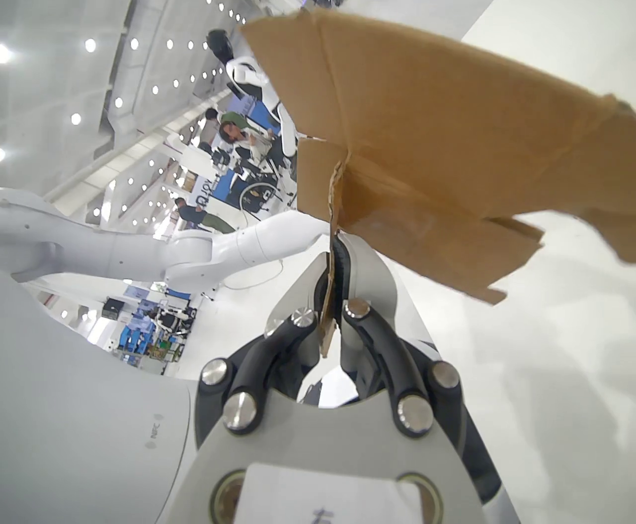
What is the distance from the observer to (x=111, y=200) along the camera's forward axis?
455.9 centimetres

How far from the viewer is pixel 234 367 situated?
7.3cm

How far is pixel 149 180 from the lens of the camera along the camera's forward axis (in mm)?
5190

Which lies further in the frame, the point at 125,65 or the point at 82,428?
the point at 125,65

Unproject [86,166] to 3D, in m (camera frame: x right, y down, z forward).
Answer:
(-4.621, -1.594, 4.203)

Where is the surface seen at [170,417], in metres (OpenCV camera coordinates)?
(-0.200, 0.213, 0.286)

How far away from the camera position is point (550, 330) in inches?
8.51

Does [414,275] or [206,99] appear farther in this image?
[206,99]

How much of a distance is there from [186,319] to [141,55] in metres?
5.152

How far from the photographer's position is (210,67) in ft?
17.672

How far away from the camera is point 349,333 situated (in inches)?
3.36

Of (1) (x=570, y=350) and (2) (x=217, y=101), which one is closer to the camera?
(1) (x=570, y=350)

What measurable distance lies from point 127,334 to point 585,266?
19.152ft

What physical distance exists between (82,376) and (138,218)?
6.300 meters

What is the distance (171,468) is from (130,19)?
20.033ft

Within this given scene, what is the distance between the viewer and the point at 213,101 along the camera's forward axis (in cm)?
554.8

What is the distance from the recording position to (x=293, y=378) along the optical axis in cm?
8.1

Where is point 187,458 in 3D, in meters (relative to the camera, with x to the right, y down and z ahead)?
(-0.165, 0.247, 0.261)

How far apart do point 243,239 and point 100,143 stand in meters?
6.123

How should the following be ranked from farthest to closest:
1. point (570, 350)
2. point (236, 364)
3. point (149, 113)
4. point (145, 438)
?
point (149, 113), point (145, 438), point (570, 350), point (236, 364)

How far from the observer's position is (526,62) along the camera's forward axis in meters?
0.353

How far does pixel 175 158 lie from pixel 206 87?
6.519 feet

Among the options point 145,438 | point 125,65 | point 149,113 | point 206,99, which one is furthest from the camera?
point 206,99
